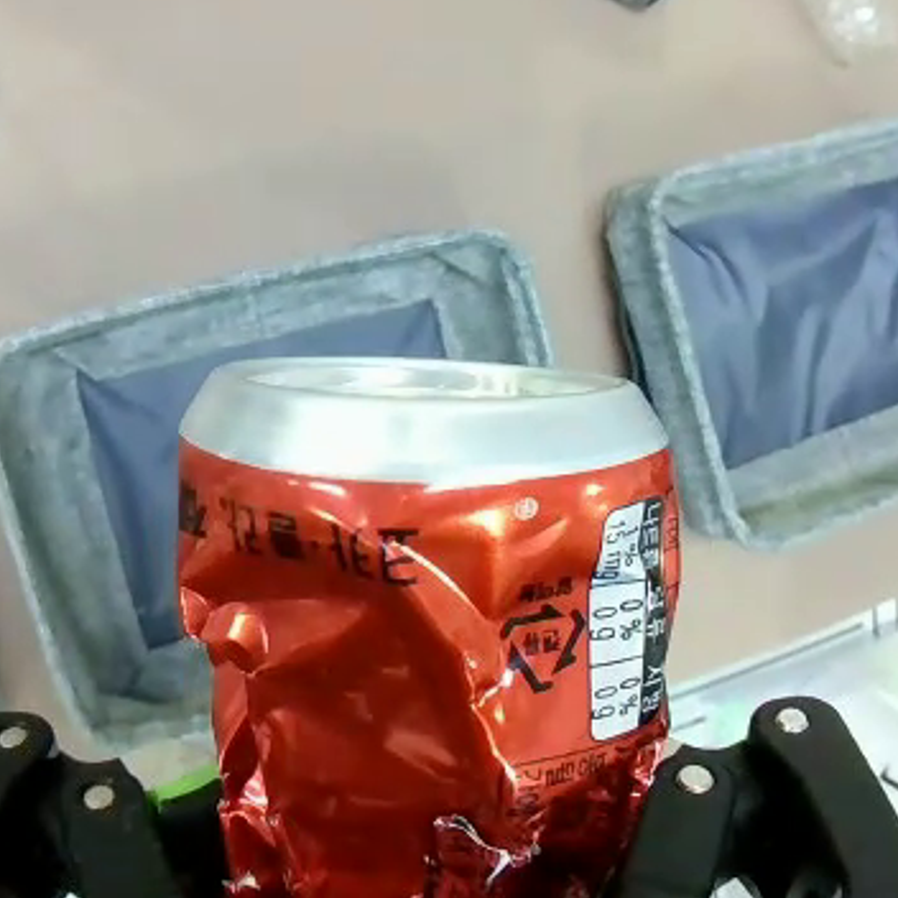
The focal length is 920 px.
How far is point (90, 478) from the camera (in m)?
0.501
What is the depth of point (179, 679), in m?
0.516
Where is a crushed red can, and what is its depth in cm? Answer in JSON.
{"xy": [429, 567], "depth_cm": 9.1}
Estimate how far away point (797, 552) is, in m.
0.574
